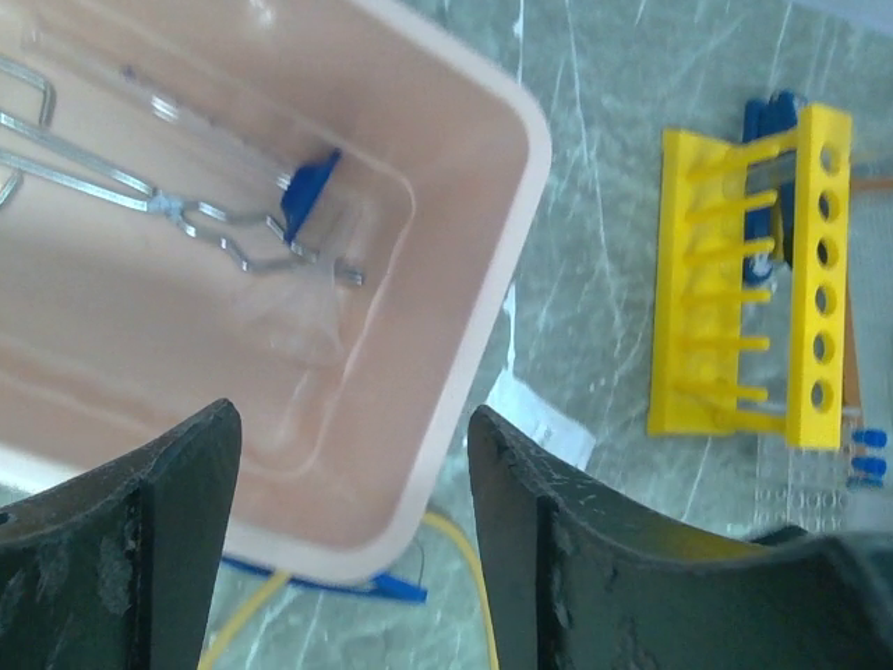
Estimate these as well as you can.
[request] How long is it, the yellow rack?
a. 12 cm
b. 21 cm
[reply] b
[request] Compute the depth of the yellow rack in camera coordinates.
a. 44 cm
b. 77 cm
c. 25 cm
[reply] a
